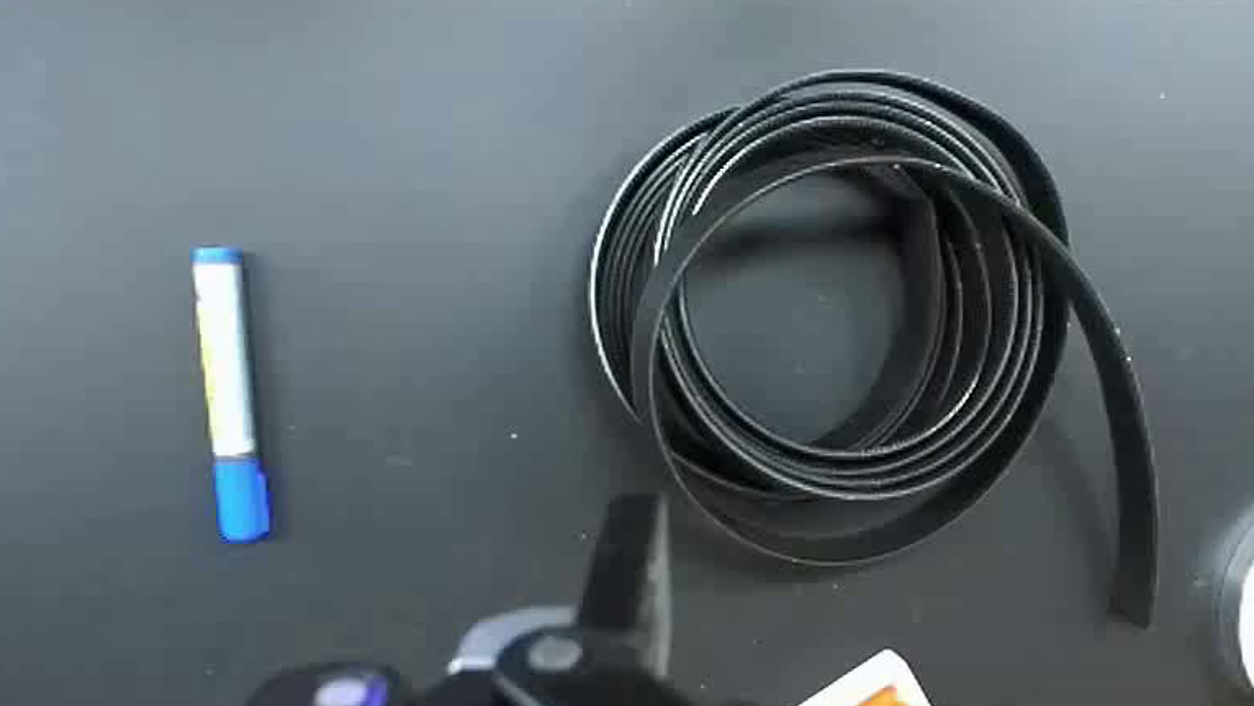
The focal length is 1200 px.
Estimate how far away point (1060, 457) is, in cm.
65.3
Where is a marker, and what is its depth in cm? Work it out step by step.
Position in the image: (216, 262)
Edges: (216, 248), (245, 541)
Apparent span = √((245 − 216)² + (541 − 248)²) = 294 px
Physical span ≈ 12.8 cm
Distance = focal length × physical span ÷ apparent span = 1200 × 12.8 ÷ 294 = 52.2 cm
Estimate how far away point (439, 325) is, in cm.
55.6
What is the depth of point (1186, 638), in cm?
69.0
